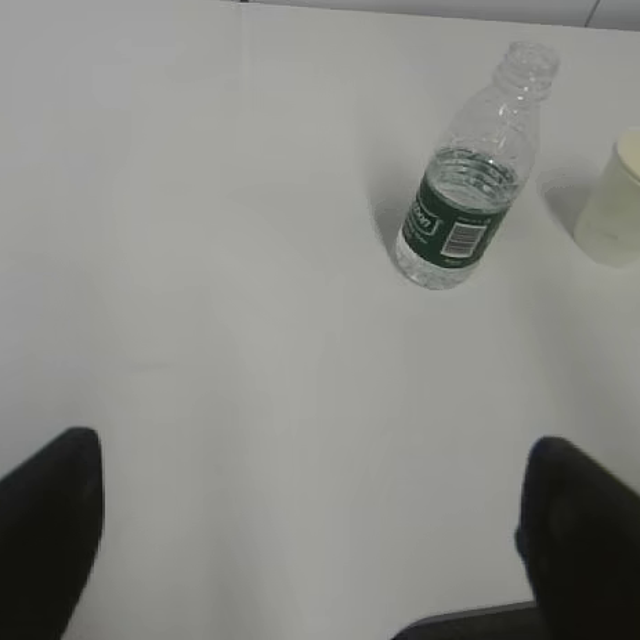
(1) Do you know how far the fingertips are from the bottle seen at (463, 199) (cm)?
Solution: 30.2 centimetres
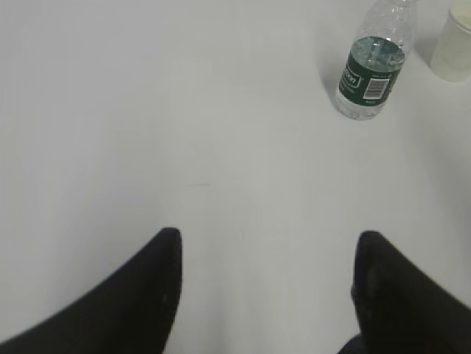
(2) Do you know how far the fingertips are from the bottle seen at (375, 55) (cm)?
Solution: 31.2 centimetres
